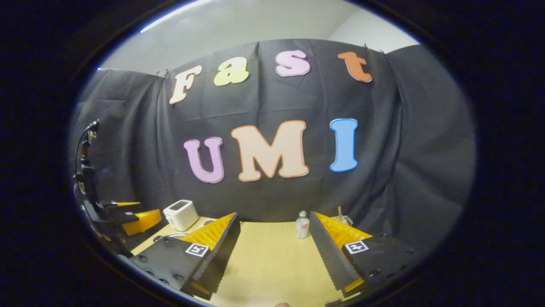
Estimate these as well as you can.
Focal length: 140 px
Query: In this picture, how far from the camera is the point at <280, 153>?
Result: around 657 mm
Query: how far away is the point at <229, 169> from the camera in this shot
Result: around 705 mm
Query: Find which of the point at <288, 66> and the point at <168, 201> lies farther from the camera.
Result: the point at <168, 201>
Query: Would the point at <159, 189> be more than 300 mm from the camera in this shot?
Result: yep
Query: Give me the depth of the point at <312, 197>.
Result: around 695 mm
Query: Find the depth of the point at <265, 103>.
Result: around 615 mm
